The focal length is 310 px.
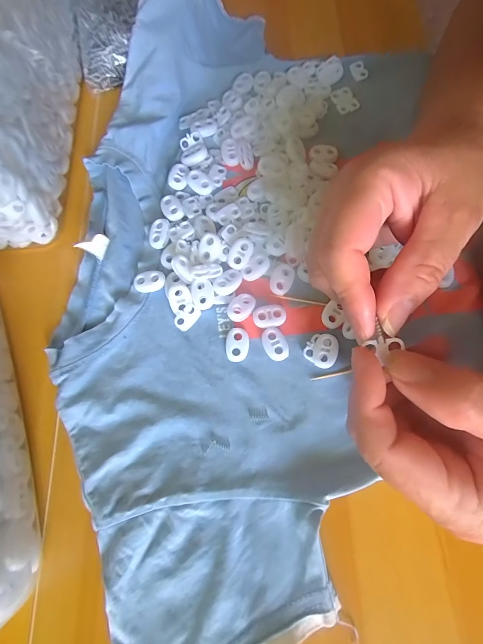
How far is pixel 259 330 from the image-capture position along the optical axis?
0.691ft

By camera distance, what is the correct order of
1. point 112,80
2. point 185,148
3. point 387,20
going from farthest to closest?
1. point 387,20
2. point 112,80
3. point 185,148

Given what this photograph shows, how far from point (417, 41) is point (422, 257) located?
1.305 ft

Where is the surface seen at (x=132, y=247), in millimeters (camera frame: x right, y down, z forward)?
(-82, -56, 235)

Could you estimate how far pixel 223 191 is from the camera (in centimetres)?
24.3

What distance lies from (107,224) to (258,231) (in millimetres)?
114

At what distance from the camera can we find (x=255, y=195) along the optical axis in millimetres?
235

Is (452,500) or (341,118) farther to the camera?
(341,118)

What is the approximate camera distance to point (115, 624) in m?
0.164

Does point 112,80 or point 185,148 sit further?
point 112,80

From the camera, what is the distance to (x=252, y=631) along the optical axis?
0.162 m

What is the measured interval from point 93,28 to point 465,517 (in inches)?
15.75

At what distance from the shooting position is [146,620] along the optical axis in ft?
0.554

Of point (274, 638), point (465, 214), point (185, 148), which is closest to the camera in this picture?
point (465, 214)

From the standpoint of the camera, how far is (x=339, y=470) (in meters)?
0.181

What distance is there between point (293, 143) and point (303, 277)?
4.24 inches

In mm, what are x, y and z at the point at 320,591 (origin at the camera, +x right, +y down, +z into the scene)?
(41, 139, 162)

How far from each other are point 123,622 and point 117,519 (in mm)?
49

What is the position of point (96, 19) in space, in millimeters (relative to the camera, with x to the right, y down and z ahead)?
(-119, -249, 259)

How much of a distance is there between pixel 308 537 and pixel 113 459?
4.68 inches

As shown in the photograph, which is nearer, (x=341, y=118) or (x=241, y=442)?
(x=241, y=442)

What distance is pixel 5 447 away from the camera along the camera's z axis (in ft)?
0.583

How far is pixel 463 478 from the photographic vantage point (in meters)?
0.114
